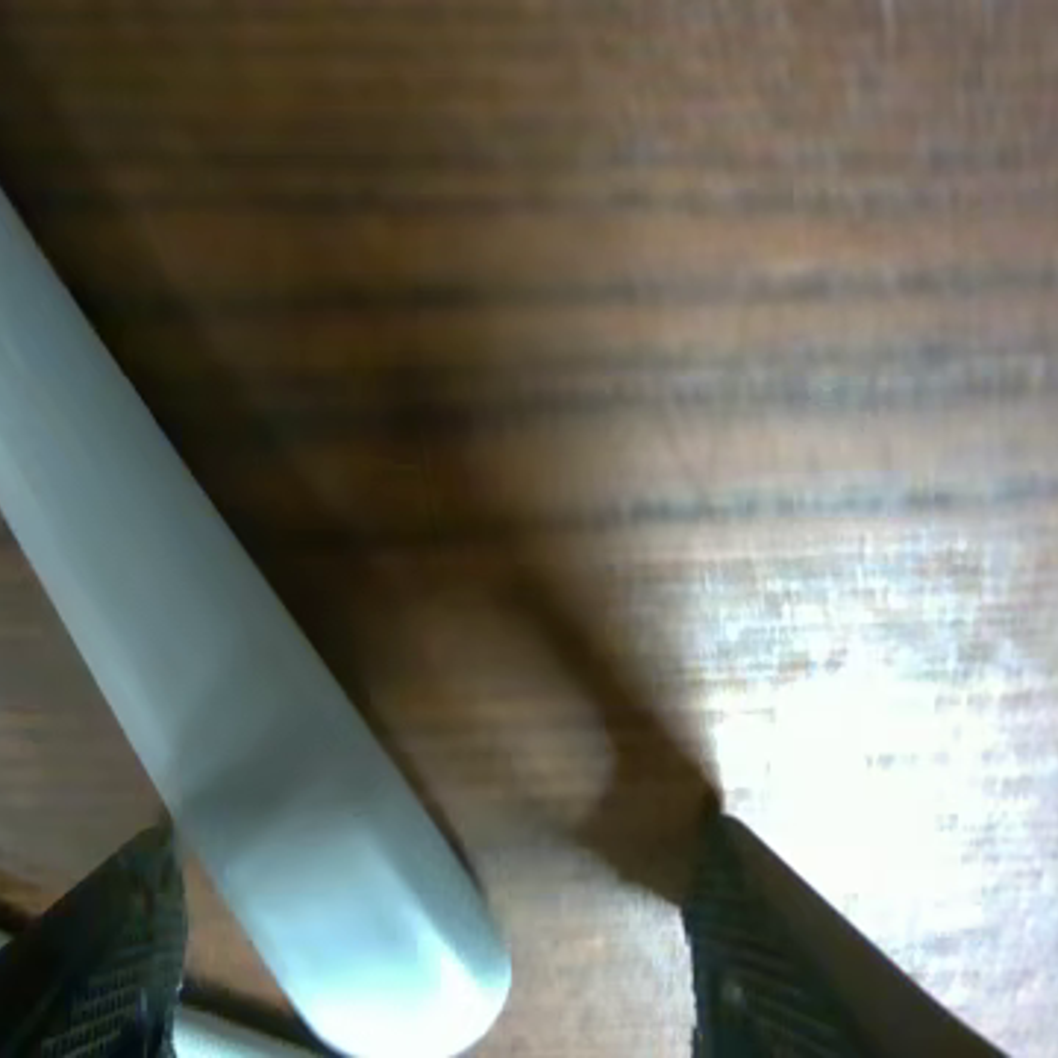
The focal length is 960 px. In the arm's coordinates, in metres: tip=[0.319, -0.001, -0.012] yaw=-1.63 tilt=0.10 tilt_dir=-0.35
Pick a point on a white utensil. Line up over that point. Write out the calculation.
White utensil: at (310, 833)
Where the gripper would land: (406, 875)
Offset right in the image ≈ -0.010 m
Offset up in the image ≈ 0.009 m
Image right, in the arm's axes = (cos(yaw), sin(yaw)) = (cos(-1.63), sin(-1.63)) = (-0.059, -0.998)
Image up, in the arm's axes = (-sin(yaw), cos(yaw)) = (0.998, -0.059)
Move = offset right * image right + offset up * image up = -0.010 * (-0.059, -0.998) + 0.009 * (0.998, -0.059) = (0.010, 0.009) m
New position = tip + move = (0.319, -0.001) + (0.010, 0.009) = (0.329, 0.008) m
Distance to move = sqrt(0.010^2 + 0.009^2) = 0.013 m
Lined up before moving (within 0.02 m)? 0.013 < 0.02, so yes
